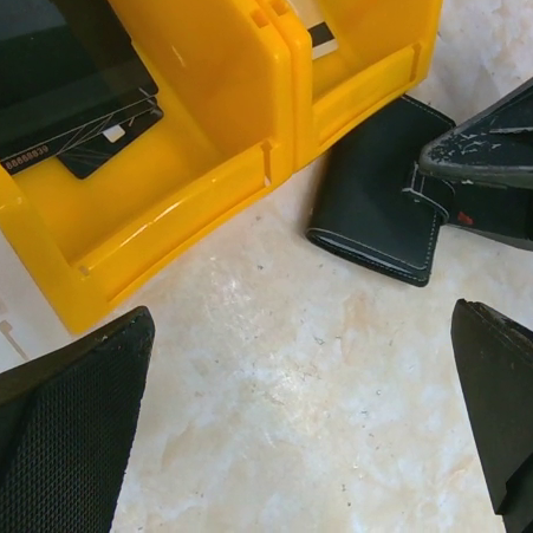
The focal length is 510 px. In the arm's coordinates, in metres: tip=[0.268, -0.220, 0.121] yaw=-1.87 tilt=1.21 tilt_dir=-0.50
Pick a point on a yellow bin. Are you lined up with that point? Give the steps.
Yellow bin: pixel (379, 0)
Spot straight below the gripper: (204, 347)
Offset right in the image ≈ 0.073 m
Offset up in the image ≈ 0.190 m
Image right, in the arm's axes = (cos(yaw), sin(yaw)) = (cos(-1.87), sin(-1.87)) = (-0.295, -0.956)
Image up, in the arm's axes = (-sin(yaw), cos(yaw)) = (0.956, -0.295)
Move = offset right × image right + offset up × image up = 0.073 × (-0.295, -0.956) + 0.190 × (0.956, -0.295) = (0.160, -0.126) m
Goal = tip + move = (0.268, -0.220) + (0.160, -0.126) = (0.428, -0.346) m
Distance to move = √(0.160² + (-0.126)²) = 0.204 m
Lined up (within 0.02 m)? 0.204 ≥ 0.02, so no
